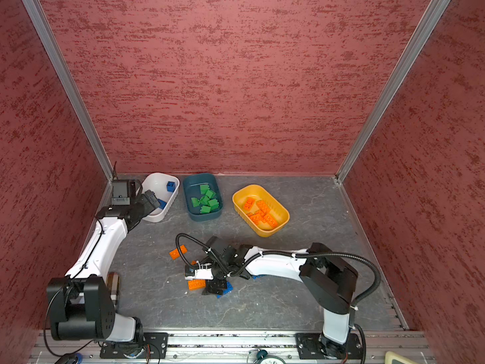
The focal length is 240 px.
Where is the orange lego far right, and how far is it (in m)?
(265, 209), 1.080 m
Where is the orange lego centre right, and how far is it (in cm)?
(257, 220), 104.5 cm
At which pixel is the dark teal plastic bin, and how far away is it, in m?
(204, 202), 1.104 m
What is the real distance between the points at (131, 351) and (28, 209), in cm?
52.2
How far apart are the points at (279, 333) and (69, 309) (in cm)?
63.8
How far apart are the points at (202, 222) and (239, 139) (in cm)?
41.1
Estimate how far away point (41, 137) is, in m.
0.780
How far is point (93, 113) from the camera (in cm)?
100.9
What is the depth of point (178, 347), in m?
0.771
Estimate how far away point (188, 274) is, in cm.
76.1
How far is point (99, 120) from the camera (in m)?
1.040
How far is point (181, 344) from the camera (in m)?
0.773
